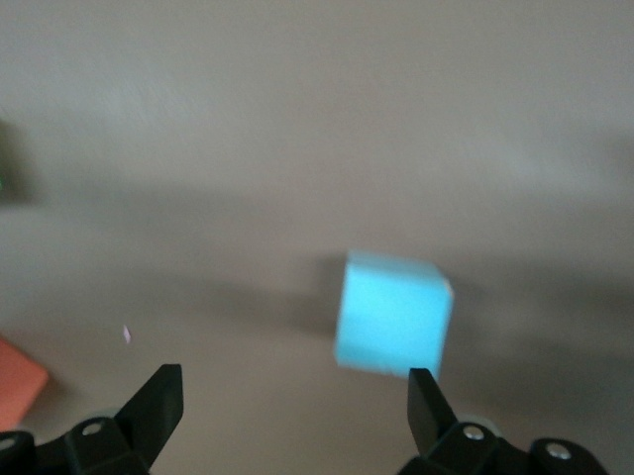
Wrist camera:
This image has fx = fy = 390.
### Trimming the picture from its left side, which would disappear sooner: the orange cube at column 15, row 381 or the light blue block at column 393, row 315?
the orange cube

### Switching this landscape shot to portrait by rotating it 90 degrees to the left, is the light blue block at column 393, row 315 below or above the orange cube at column 15, row 381?
above

